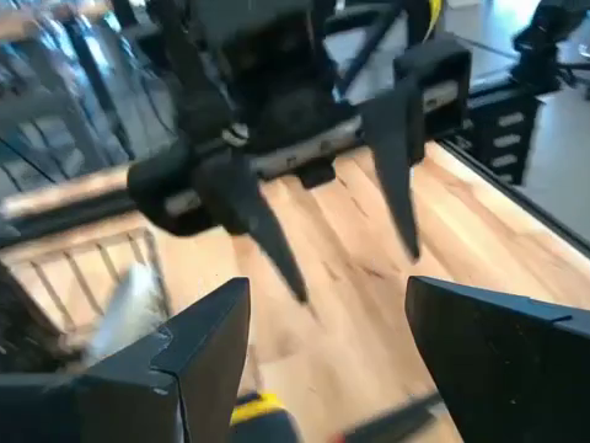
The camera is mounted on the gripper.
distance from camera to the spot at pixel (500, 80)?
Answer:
approximately 0.753 meters
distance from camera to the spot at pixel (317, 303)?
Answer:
approximately 0.434 meters
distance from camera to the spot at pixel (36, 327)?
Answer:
approximately 0.376 meters
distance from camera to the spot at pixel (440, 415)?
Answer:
approximately 0.318 meters
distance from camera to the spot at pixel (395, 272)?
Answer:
approximately 0.450 meters
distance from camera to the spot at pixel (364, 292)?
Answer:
approximately 0.435 meters
